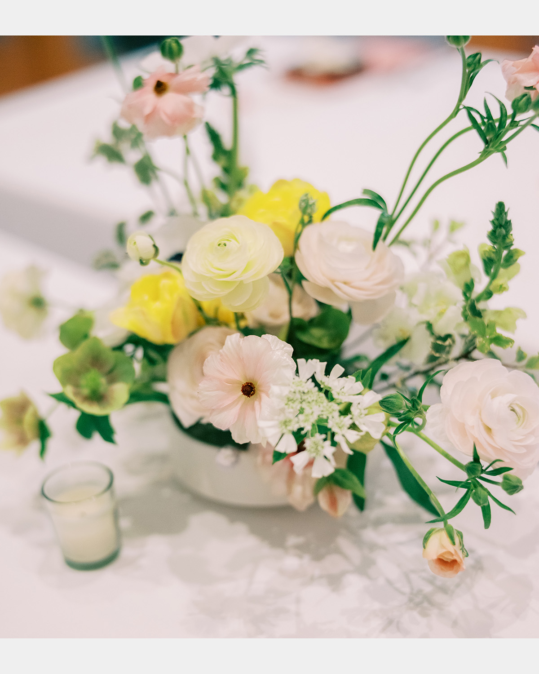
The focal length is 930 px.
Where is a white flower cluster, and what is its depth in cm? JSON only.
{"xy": [319, 416], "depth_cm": 54.4}
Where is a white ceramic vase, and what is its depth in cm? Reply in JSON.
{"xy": [222, 476], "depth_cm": 72.2}
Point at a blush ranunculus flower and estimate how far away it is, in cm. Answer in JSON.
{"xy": [245, 381], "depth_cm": 56.6}
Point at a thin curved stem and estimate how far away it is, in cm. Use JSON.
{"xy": [438, 128], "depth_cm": 59.9}
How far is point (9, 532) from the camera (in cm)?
74.8
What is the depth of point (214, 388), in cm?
56.2
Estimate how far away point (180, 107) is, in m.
0.60
